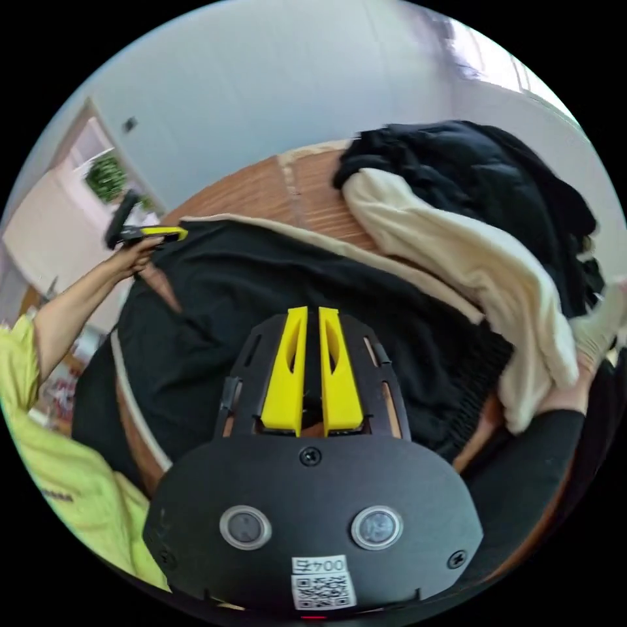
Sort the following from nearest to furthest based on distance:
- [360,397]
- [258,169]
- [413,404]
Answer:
[360,397] < [413,404] < [258,169]

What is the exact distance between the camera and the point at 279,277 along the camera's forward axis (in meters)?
0.293

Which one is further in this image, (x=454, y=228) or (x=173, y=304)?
(x=173, y=304)

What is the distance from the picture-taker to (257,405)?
0.209 feet

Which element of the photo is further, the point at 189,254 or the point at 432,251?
the point at 189,254

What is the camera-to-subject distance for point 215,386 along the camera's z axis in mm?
241

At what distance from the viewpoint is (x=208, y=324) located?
290mm

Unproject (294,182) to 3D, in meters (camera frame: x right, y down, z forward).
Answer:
(-0.064, -0.426, 0.477)

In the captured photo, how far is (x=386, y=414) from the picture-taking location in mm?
61

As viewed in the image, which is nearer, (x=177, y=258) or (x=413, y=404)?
(x=413, y=404)

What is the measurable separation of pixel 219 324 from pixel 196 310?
79 millimetres

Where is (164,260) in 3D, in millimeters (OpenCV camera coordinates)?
(-498, -193, 468)

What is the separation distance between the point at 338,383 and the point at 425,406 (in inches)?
5.74

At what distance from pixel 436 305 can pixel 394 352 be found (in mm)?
77

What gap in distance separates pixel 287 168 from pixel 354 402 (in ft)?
2.574

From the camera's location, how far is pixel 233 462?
4.2cm

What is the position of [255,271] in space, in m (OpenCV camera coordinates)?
(-0.109, -0.088, 0.318)

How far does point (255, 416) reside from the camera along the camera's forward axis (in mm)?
61

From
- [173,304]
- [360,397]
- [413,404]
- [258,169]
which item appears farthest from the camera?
[258,169]

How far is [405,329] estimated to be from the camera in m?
0.200

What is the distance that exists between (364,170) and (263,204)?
0.975 feet

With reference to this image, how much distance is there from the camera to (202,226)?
49.3cm

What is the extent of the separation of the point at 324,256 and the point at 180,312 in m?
0.317
